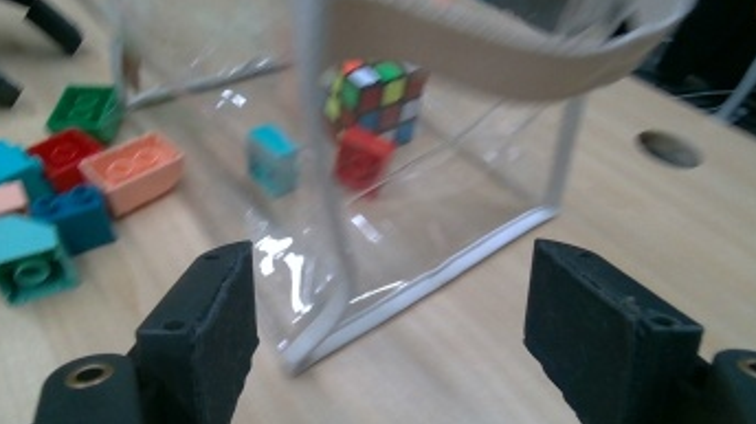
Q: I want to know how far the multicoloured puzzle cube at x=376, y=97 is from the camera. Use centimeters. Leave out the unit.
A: 29.8
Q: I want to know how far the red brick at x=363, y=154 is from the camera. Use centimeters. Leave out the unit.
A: 28.9
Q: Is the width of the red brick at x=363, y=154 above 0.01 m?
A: Yes.
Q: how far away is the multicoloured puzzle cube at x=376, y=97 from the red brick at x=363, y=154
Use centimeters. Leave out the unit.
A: 3.9
